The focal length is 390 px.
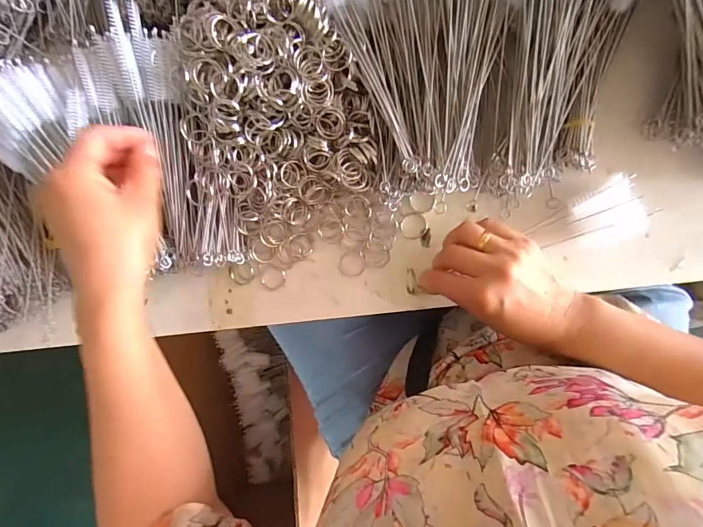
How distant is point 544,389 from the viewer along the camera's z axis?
0.238m

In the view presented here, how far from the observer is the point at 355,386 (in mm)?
433

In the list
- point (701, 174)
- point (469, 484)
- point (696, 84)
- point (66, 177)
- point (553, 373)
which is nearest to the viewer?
point (469, 484)

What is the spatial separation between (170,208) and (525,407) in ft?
1.083

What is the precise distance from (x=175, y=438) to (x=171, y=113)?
0.280 metres

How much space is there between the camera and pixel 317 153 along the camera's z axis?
0.346m

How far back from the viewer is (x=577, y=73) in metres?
0.304

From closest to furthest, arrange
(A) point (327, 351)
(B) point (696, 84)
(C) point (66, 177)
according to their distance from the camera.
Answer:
(C) point (66, 177), (B) point (696, 84), (A) point (327, 351)

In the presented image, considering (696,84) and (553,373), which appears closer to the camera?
(553,373)

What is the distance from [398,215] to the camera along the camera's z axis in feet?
1.209

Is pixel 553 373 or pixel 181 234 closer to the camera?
pixel 553 373

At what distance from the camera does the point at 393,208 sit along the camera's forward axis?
348 millimetres

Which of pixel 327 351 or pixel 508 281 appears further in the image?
pixel 327 351

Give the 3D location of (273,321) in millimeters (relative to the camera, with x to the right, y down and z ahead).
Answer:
(-78, 58, 388)

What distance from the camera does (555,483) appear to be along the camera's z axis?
187 mm

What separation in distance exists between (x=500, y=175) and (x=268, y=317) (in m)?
0.253

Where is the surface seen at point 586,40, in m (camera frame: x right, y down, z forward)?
(0.180, -0.172, 0.297)

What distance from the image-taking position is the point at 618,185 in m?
0.323

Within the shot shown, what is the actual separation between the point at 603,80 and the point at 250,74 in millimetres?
305

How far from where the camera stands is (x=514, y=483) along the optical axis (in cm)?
19.2

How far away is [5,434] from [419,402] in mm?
1657

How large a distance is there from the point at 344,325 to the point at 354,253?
0.091 m

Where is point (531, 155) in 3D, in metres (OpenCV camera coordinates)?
(0.147, -0.089, 0.318)
